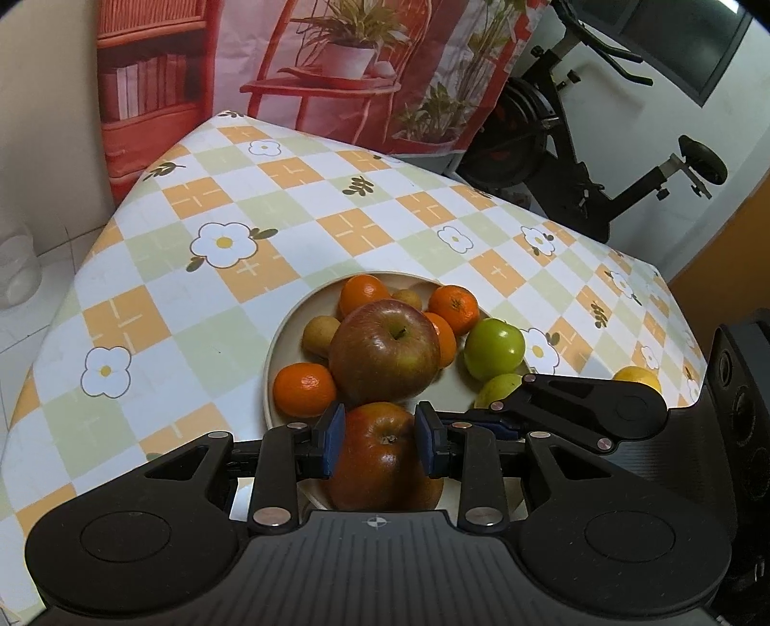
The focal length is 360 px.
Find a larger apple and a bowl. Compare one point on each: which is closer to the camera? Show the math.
Larger apple: pixel (385, 351), depth ≈ 18.5 cm
Bowl: pixel (281, 337), depth ≈ 21.4 cm
Compare the depths: 18.5 < 21.4
Closer: larger apple
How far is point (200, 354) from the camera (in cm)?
21.5
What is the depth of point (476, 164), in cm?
137.3
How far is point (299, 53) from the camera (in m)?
0.566
